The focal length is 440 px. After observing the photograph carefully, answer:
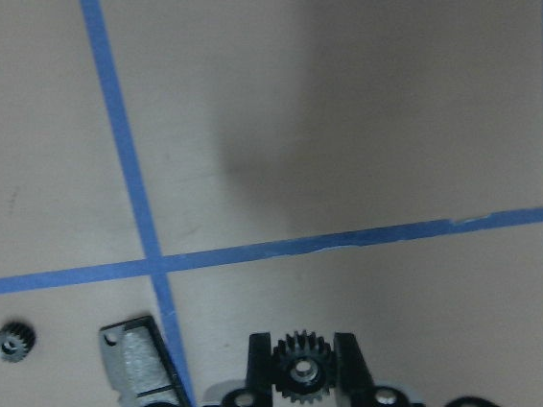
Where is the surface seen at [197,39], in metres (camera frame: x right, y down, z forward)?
(-0.038, -0.084, 0.227)

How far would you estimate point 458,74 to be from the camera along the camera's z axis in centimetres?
23.9

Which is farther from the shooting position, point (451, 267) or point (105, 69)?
point (451, 267)

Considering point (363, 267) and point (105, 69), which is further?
point (363, 267)

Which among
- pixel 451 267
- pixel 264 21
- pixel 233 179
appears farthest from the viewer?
pixel 451 267

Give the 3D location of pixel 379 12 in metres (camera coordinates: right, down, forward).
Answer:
(0.056, -0.099, 0.229)

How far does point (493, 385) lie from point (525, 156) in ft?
0.493

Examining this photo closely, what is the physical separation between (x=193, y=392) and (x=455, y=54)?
0.248 metres

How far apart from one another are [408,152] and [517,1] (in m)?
0.095

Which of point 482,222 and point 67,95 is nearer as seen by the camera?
point 67,95

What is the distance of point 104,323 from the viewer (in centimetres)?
26.4

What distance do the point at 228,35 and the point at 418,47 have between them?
0.329 feet

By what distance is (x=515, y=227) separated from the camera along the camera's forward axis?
0.264 meters

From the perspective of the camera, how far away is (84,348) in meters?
0.267

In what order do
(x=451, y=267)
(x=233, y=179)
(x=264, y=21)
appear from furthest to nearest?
(x=451, y=267)
(x=233, y=179)
(x=264, y=21)

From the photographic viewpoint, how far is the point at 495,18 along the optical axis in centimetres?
23.3

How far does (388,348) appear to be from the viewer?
27.9 cm

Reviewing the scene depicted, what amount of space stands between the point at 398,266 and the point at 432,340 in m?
0.056

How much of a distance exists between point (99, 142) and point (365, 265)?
0.544ft

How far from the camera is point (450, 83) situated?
0.240 metres

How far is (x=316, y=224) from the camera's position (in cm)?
25.6

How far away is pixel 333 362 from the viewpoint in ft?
0.486

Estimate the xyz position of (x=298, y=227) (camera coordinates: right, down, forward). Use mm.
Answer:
(16, 14, 256)
